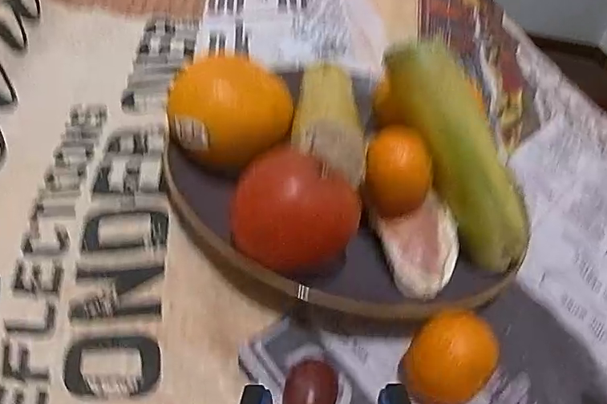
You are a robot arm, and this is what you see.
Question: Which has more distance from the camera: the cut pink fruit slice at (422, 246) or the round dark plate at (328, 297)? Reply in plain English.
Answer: When the round dark plate at (328, 297) and the cut pink fruit slice at (422, 246) are compared by camera distance, the farther is the cut pink fruit slice.

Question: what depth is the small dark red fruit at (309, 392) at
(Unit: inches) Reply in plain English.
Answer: In this image, the depth of the small dark red fruit at (309, 392) is roughly 7 in.

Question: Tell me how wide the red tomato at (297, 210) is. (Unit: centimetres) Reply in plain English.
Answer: The physical width of the red tomato at (297, 210) comes out to 5 cm.

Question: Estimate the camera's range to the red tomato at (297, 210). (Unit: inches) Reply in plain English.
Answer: The camera sees the red tomato at (297, 210) at a depth of 7 in.

